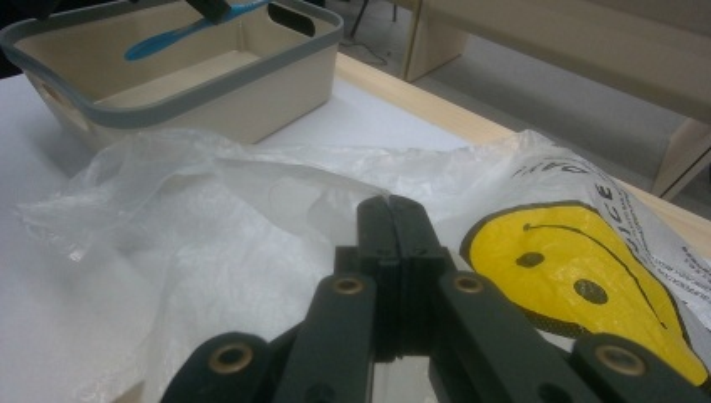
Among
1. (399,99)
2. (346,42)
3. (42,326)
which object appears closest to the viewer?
(42,326)

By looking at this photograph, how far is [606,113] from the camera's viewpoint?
190.1 cm

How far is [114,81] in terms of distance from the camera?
1.320 feet

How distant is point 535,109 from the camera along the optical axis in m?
1.861

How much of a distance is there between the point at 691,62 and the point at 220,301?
1583mm

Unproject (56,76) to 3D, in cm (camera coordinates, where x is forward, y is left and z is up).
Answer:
(26.8, 22.1, 9.3)

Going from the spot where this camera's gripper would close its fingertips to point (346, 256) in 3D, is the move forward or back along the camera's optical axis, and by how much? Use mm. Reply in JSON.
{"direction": "back", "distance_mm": 25}

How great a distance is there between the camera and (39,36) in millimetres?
331

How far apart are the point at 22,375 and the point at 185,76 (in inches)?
13.75

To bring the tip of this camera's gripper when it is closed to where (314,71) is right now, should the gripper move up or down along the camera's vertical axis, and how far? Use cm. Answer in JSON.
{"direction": "up", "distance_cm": 14.4}

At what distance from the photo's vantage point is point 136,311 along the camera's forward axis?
0.243 metres

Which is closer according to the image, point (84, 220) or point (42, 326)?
point (42, 326)

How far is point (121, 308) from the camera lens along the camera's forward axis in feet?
0.799

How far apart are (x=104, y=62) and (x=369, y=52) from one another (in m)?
1.872

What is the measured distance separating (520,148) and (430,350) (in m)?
0.278

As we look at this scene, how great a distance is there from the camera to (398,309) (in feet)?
0.263

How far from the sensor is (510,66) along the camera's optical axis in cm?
216.9

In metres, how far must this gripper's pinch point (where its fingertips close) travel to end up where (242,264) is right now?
0.181

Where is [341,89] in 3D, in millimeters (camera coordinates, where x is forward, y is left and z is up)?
(465, 18, 143)

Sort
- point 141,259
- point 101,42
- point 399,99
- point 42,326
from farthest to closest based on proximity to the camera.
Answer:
1. point 399,99
2. point 101,42
3. point 141,259
4. point 42,326

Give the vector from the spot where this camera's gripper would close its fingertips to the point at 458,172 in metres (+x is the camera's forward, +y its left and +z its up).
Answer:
(0.200, -0.080, 0.032)

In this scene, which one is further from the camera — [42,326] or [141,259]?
[141,259]

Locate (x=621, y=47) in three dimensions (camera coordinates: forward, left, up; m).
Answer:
(1.262, -0.929, 0.537)

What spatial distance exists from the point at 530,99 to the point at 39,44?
2.046 m

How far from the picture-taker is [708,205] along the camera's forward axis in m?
1.431

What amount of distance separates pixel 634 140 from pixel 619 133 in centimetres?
7.1

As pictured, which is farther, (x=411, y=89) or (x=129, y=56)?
(x=411, y=89)
